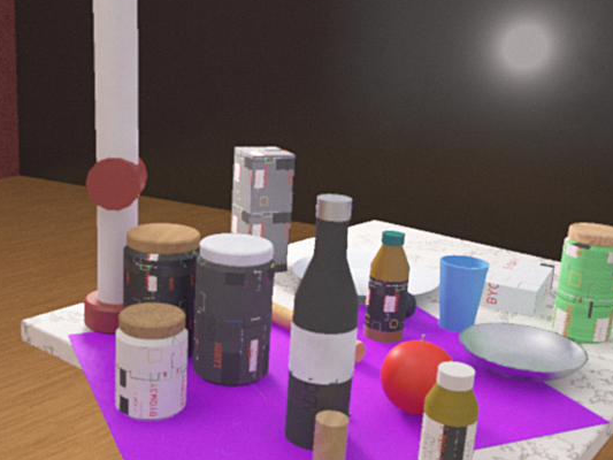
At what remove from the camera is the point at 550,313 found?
44.65 inches

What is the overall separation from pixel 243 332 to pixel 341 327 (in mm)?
156

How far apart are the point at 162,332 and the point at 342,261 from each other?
0.181 meters

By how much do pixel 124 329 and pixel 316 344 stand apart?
183 millimetres

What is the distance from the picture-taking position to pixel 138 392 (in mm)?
723

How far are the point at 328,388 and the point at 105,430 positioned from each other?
4.496 ft

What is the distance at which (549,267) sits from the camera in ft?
4.028

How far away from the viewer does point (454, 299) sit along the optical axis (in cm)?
101.4

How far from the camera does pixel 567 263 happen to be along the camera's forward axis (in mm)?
1021

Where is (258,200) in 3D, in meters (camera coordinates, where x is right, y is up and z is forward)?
(-0.074, 0.045, 1.181)

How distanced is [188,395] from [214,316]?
0.085m

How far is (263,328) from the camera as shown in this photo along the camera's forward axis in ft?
2.685

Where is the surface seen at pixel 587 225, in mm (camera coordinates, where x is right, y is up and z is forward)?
(370, 5, 1037)

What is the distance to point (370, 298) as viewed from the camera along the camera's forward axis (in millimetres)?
971

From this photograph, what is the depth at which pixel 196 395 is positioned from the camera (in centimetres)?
79.7

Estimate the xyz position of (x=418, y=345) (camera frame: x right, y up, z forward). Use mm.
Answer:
(112, -117, 784)

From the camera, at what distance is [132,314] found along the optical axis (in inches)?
28.85
